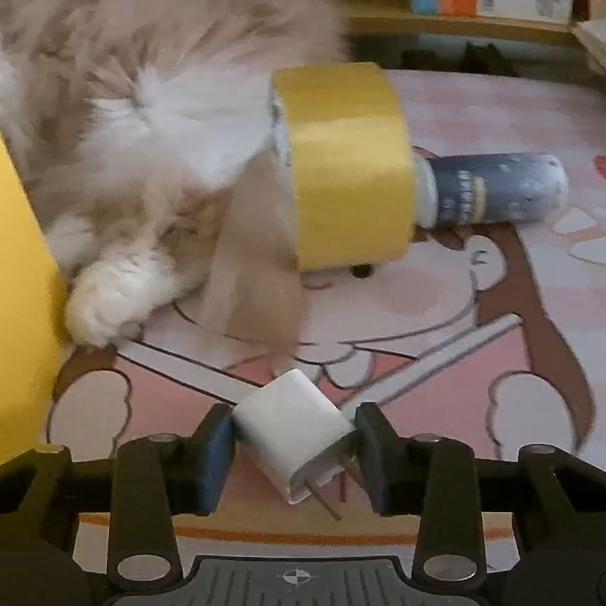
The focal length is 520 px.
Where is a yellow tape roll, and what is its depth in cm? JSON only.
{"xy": [349, 158], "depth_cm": 17.5}
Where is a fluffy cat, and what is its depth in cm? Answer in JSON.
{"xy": [124, 60], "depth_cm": 23.8}
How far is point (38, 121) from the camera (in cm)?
24.3
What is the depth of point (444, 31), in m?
0.401
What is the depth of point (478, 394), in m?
0.182
